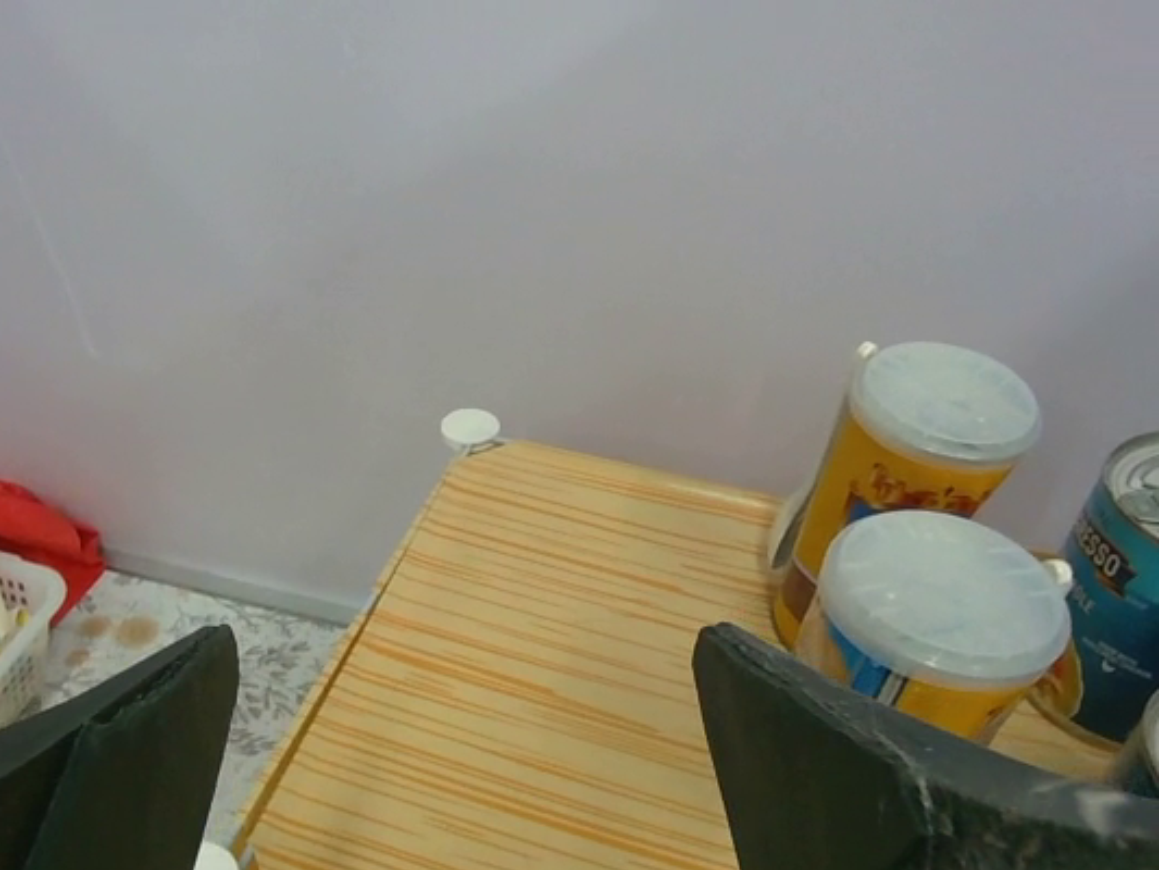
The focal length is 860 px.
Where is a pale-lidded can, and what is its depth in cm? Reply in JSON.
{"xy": [938, 418], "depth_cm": 30.8}
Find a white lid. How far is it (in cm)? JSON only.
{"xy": [938, 597], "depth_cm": 24.4}
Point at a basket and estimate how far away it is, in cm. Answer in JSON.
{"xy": [7, 690], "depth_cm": 66.5}
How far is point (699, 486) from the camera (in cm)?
48.1
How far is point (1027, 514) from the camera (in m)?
0.588
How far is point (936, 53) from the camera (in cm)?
43.3
